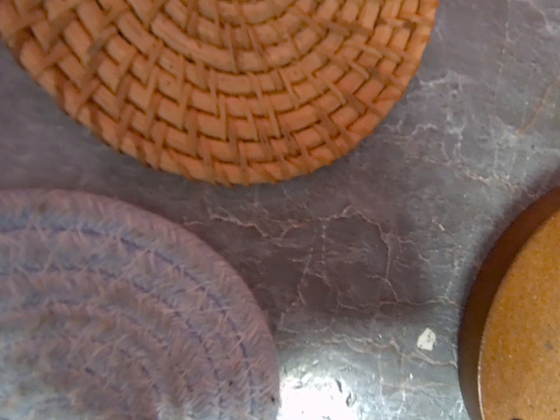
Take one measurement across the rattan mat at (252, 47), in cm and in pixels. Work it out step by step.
True size ≈ 9.6 cm
Edge pixels: (8, 47), (425, 47)
Apparent size = 425 − 8 = 417 px
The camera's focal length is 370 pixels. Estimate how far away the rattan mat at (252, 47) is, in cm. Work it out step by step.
Distance from the camera = focal length × true size ÷ apparent size = 370 × 9.6 ÷ 417 = 8.5 cm
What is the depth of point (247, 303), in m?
0.105
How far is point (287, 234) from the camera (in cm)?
10.5
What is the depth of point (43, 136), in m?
0.086
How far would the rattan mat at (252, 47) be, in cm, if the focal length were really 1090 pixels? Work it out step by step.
Distance from the camera = focal length × true size ÷ apparent size = 1090 × 9.6 ÷ 417 = 25.1 cm
